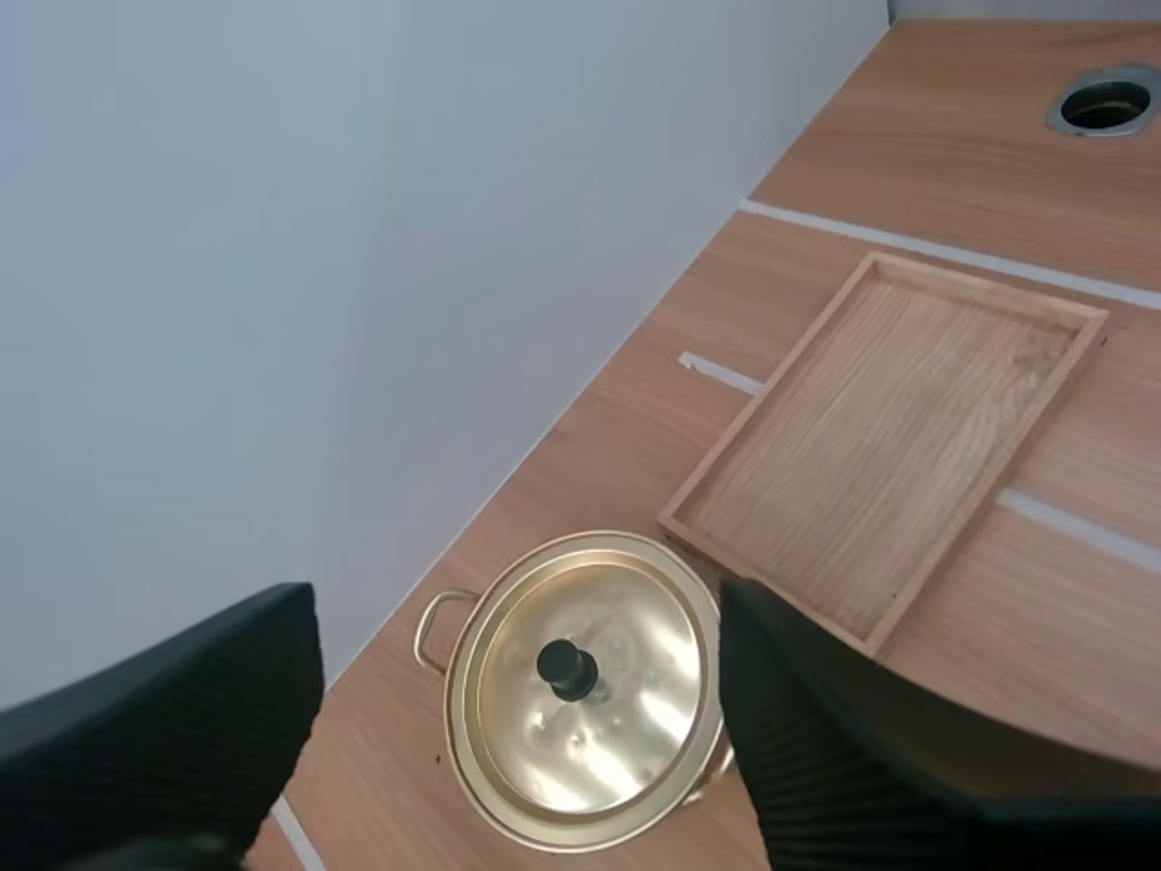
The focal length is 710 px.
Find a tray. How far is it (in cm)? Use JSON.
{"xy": [889, 438], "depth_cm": 42.3}
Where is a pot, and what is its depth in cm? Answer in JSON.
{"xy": [585, 697], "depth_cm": 33.9}
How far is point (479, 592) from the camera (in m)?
0.48
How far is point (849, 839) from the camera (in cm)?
6.9
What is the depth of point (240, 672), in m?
0.09
